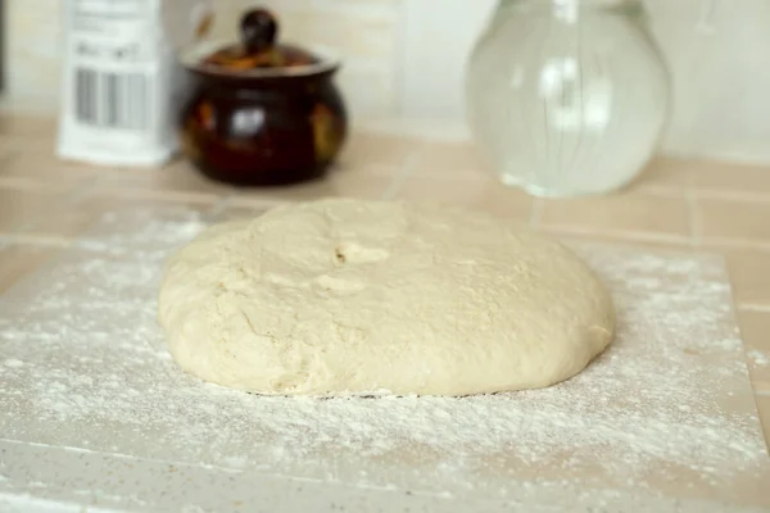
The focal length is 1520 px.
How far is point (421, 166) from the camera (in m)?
1.15
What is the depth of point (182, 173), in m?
1.12
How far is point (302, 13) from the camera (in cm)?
124.0
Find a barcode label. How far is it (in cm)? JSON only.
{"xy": [112, 99], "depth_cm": 111.7}
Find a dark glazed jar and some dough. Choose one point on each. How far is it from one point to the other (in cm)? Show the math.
Dark glazed jar: pixel (262, 109), depth ≈ 106.1 cm
Dough: pixel (379, 303), depth ≈ 83.8 cm
Offset across the image ≈ 15.3 cm
Depth offset = 106.1 - 83.8 = 22.3 cm
Total distance = sqrt(offset across the image^2 + depth offset^2) = sqrt(15.3^2 + 22.3^2) = 27.0 cm
